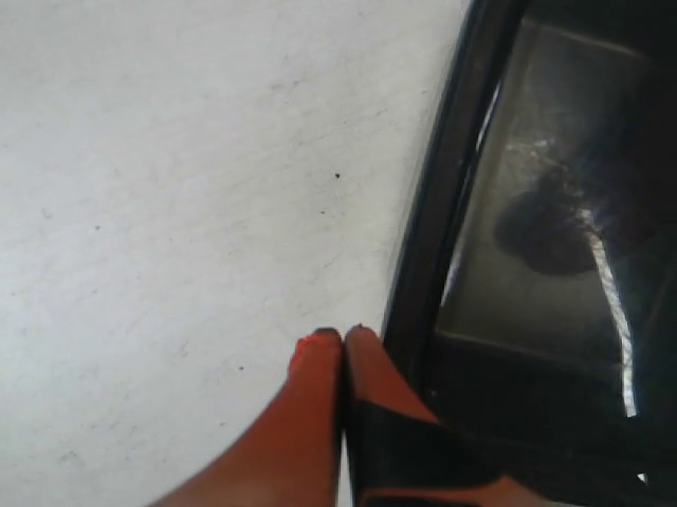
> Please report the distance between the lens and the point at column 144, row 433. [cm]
Depth: 19.9 cm.
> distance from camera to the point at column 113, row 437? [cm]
The point at column 113, row 437 sits about 19.8 cm away.
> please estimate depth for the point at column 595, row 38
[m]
I'd estimate 0.177 m.
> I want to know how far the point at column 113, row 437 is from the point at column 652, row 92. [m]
Somewhere around 0.230 m.
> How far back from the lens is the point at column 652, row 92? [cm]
Close to 18.1 cm.
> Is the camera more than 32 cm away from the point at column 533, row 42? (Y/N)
N.
